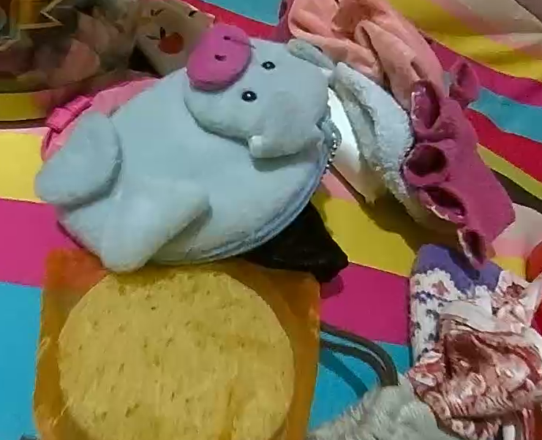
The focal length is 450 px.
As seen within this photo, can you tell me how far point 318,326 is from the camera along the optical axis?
0.166m

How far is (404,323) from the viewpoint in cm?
21.6

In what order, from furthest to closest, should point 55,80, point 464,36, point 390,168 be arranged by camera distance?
point 464,36 → point 390,168 → point 55,80

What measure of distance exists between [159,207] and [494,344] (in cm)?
12.8

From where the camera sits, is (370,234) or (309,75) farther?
(370,234)

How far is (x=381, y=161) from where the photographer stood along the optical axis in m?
0.224

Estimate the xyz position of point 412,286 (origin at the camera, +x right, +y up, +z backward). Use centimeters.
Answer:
(7.4, -3.0, -22.5)

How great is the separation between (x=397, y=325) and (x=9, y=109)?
215mm

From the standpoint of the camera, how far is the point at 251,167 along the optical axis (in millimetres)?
162

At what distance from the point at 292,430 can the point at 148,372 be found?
48mm

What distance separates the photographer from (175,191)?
0.150 m

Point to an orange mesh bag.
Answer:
(173, 378)

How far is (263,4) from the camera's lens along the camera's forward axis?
42.3 cm

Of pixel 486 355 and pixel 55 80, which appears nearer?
pixel 486 355

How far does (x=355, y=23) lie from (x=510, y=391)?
20.3 cm

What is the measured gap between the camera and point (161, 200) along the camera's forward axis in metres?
0.148

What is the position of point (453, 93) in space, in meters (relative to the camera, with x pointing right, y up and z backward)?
(0.114, 0.081, -0.256)

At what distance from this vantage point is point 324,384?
173mm

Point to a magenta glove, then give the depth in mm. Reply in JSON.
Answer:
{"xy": [453, 167], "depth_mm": 223}

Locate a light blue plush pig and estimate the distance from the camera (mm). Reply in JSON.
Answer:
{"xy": [189, 167], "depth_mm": 157}

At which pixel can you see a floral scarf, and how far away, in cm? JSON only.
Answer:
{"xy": [497, 366], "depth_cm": 13.7}
